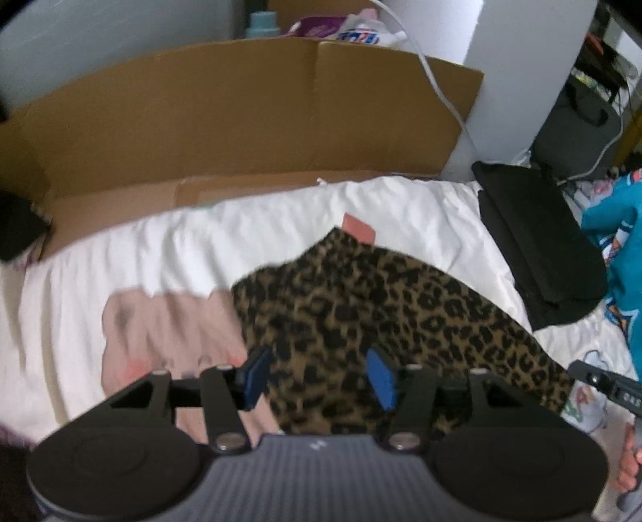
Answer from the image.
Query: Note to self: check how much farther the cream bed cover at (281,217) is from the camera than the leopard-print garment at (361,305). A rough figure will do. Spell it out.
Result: ninety-two millimetres
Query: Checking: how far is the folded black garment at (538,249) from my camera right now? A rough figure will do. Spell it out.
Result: three hundred fifty-six millimetres
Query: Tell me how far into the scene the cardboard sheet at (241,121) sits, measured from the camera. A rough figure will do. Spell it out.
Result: three hundred fifty millimetres
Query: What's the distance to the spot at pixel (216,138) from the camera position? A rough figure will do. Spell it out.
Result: three hundred sixty-eight millimetres
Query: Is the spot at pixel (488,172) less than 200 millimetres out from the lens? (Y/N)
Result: N
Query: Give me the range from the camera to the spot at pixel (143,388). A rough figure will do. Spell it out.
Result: eighty-one millimetres
